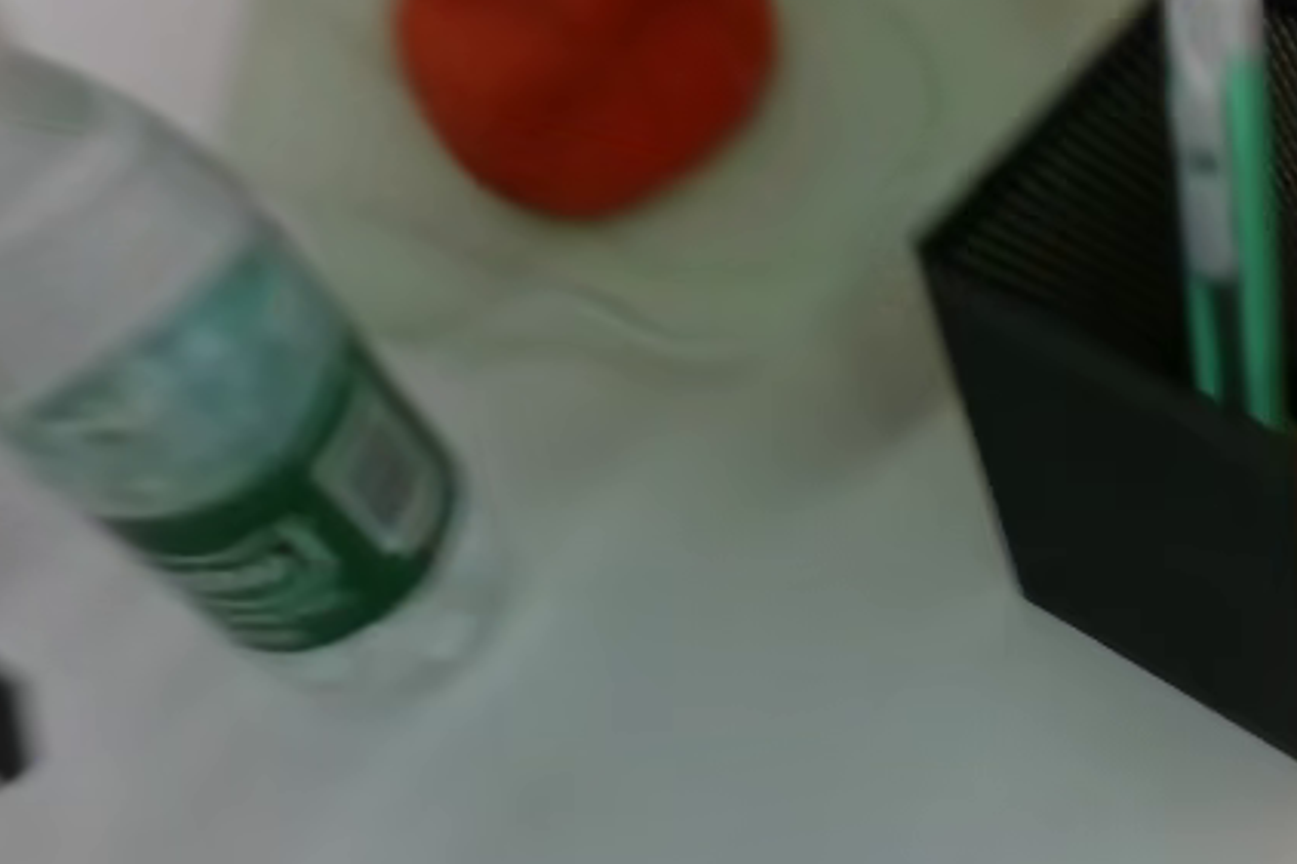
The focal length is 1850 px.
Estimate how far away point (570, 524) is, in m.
0.411
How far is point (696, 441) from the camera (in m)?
0.414
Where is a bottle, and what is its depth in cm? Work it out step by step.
Location: (121, 318)
Opposite edges: (21, 455), (251, 207)
Apparent span = √((251 − 21)² + (455 − 207)²) = 338 px
Real span ≈ 5.7 cm
Depth = focal length × real span / apparent span = 1850 × 5.7 / 338 = 31.2 cm
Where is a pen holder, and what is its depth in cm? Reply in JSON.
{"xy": [1270, 567], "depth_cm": 28.7}
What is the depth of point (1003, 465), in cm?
32.4
